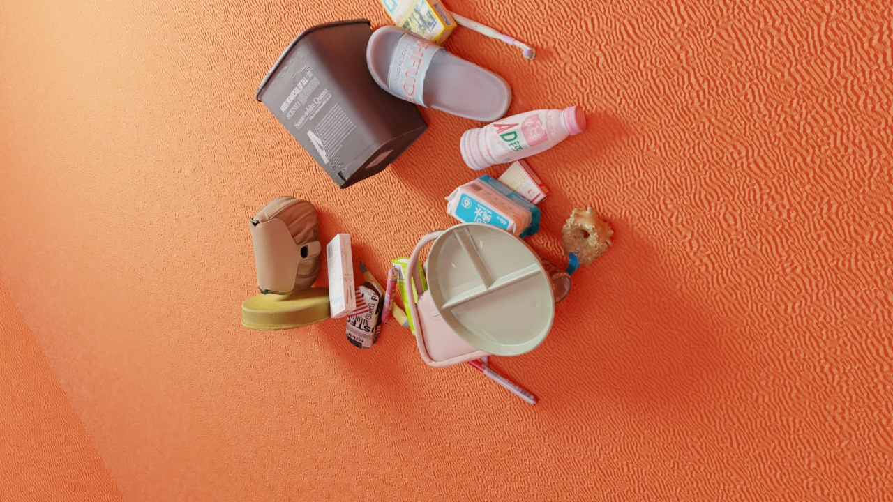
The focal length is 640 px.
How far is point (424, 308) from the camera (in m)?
1.068
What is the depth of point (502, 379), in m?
1.159
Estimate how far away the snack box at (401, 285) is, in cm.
122.0
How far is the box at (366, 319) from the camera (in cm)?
131.9
